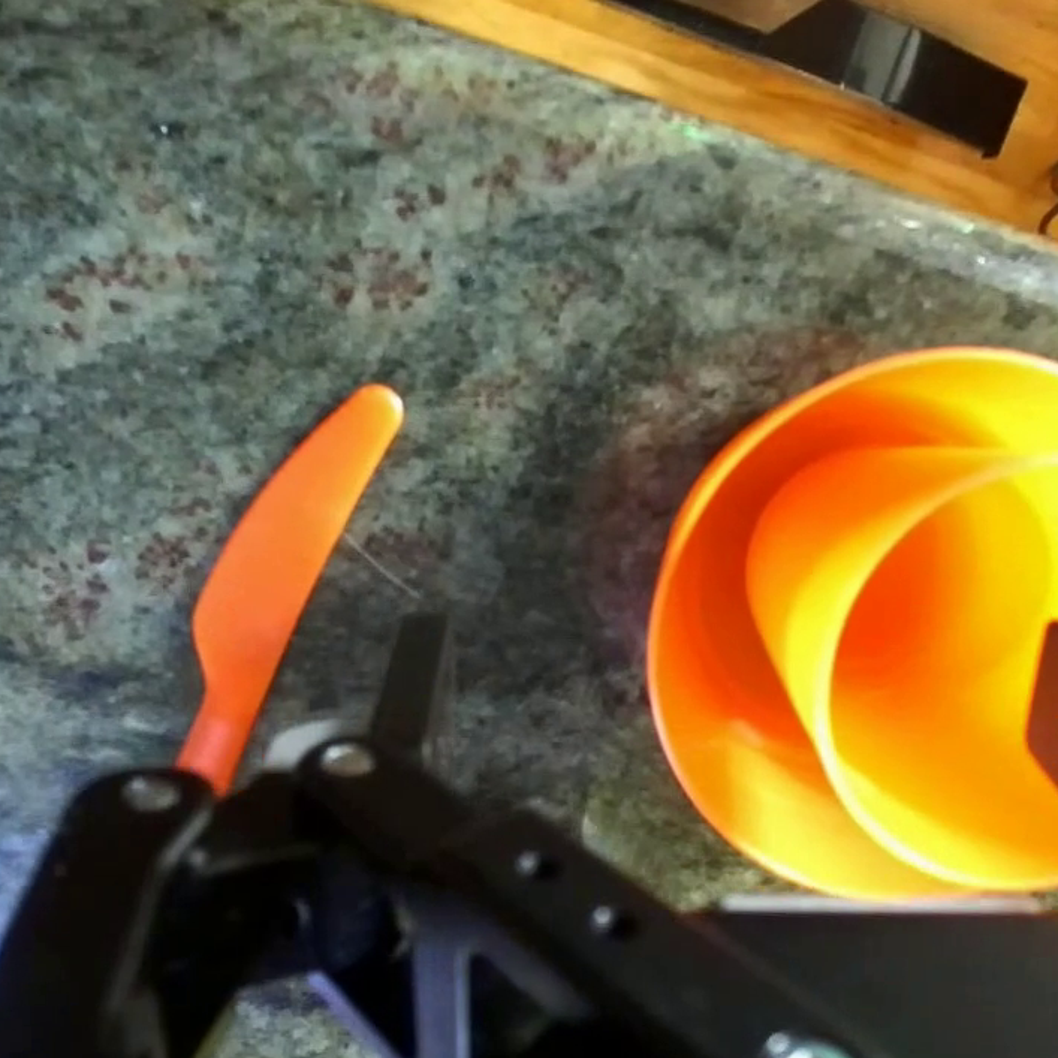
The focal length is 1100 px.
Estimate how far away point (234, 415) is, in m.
0.25
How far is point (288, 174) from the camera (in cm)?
23.6
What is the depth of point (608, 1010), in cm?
7.5
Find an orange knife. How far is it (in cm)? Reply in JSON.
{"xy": [270, 575], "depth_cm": 25.4}
